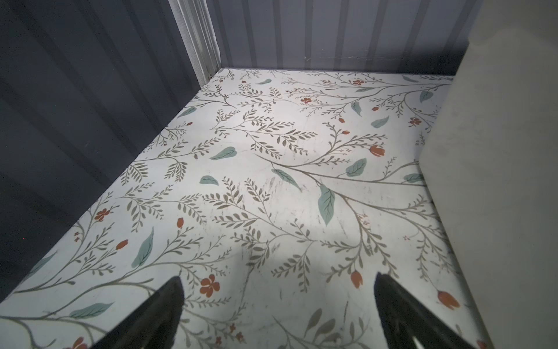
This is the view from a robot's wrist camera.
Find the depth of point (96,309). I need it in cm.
14.2 centimeters.
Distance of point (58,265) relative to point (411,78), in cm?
46.7 centimeters.
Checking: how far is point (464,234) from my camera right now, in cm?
13.0 centimeters.
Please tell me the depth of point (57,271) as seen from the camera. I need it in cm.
16.2 centimeters.
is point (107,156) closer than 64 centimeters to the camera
Yes.
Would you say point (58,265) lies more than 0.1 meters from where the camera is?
Yes.
